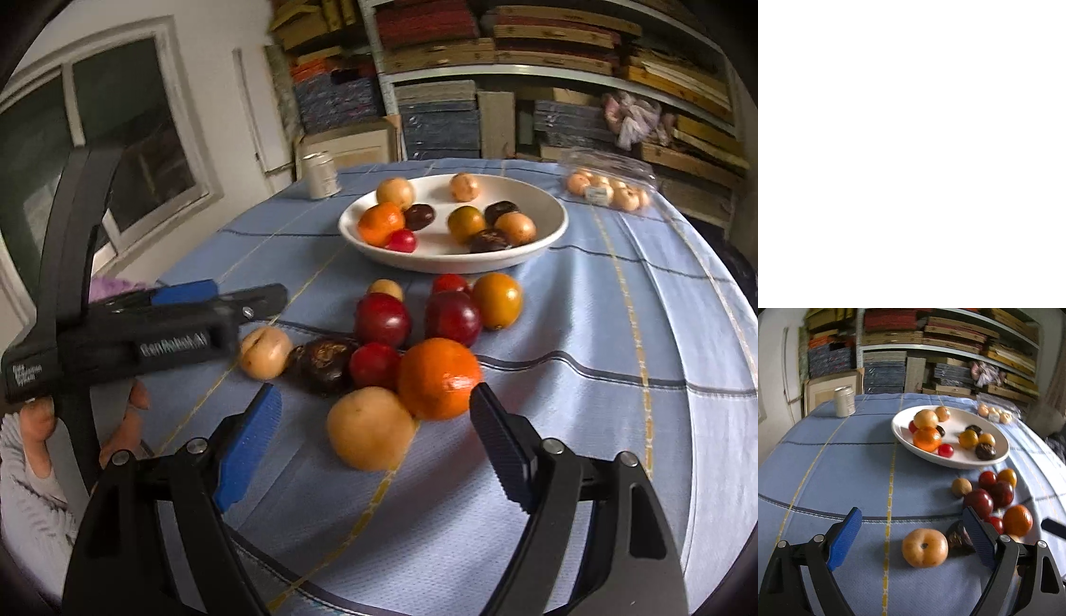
**I'd like the distance from the camera to the orange @ (x=439, y=378).**
about 0.135 m

**Guess how far the amber fruit @ (x=497, y=300) is from the lens.**
about 0.179 m

**Tell me how far into the scene the yellow fruit @ (x=371, y=426) sits, measured from the camera.**
about 0.132 m

**Estimate the distance from the camera to the surface at (x=446, y=211).**
about 0.352 m

